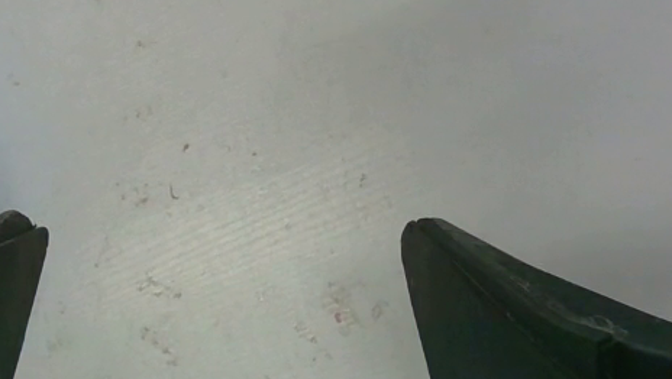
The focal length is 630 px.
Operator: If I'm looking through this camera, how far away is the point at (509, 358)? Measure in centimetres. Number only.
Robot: 10.3
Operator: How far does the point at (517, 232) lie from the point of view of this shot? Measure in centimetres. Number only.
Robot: 33.6
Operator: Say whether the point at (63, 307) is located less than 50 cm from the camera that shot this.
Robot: yes
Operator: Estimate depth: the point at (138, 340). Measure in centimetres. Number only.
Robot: 36.1
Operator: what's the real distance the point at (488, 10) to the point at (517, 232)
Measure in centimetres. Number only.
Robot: 11.8
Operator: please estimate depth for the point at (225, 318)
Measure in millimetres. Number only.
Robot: 354
